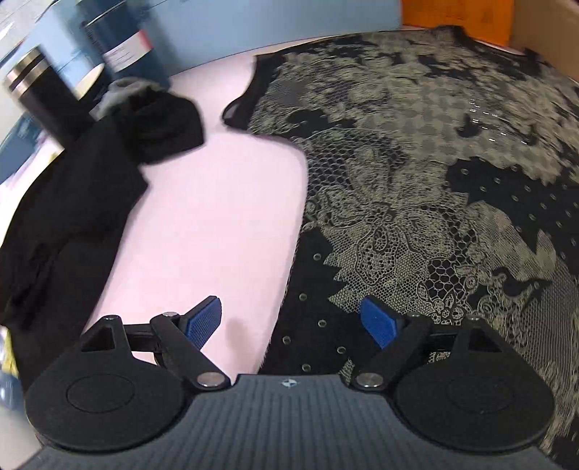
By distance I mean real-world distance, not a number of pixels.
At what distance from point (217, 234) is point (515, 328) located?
211 millimetres

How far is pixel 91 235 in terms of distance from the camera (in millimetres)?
195

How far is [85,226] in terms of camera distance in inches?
7.67

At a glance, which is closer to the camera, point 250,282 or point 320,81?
point 250,282

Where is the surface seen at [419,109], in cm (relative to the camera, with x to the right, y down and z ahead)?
(11.8, -12.0, 21.0)

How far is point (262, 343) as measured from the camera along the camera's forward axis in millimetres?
149

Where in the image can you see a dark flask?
[39, 97]

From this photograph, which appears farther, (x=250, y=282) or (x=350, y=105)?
(x=350, y=105)

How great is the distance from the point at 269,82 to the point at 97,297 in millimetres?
284

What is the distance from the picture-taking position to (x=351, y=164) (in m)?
0.194

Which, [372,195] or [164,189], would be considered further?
[164,189]

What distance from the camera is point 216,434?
0.041m

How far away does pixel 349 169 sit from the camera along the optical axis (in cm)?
19.2

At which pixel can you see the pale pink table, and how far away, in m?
[203,224], 0.197 m

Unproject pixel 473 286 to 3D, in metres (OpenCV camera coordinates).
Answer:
(0.109, 0.028, 0.135)

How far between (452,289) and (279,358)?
0.108m

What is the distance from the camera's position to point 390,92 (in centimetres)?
22.8

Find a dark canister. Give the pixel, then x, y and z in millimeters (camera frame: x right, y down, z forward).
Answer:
(119, 43), at (-242, -276, 247)

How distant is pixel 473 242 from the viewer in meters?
0.146

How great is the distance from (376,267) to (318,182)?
7.5 centimetres
